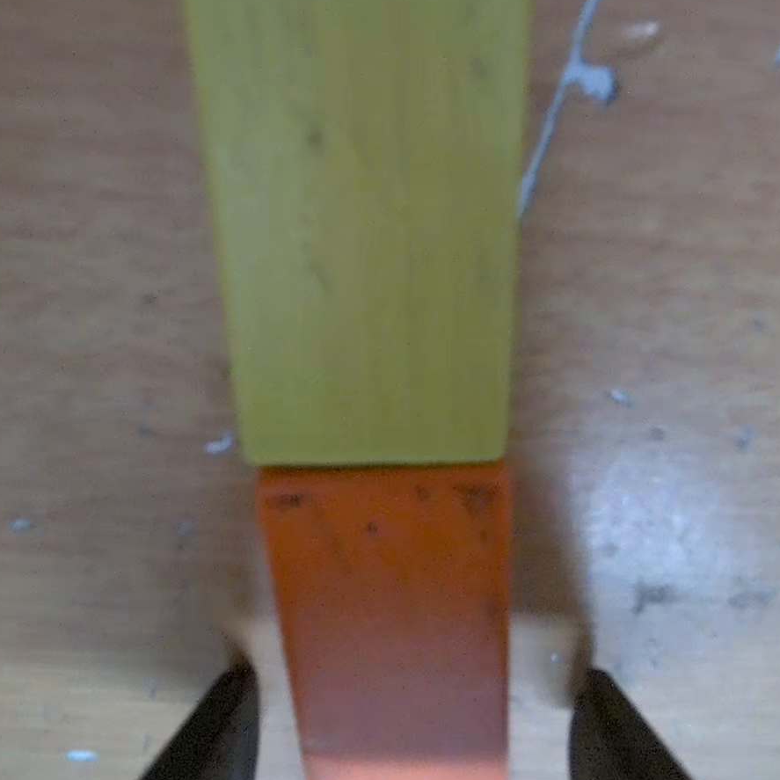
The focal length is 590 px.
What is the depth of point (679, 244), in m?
0.069
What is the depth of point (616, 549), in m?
0.085
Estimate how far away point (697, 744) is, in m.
0.102
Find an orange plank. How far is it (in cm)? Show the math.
Pixel: (390, 542)
Endpoints: (291, 680), (507, 675)
Apparent span = sqrt((507 - 291)**2 + (680 - 675)**2) = 216 px
Real span ~ 2.8 cm
Depth = focal length * real span / apparent span = 590 * 2.8 / 216 = 7.6 cm
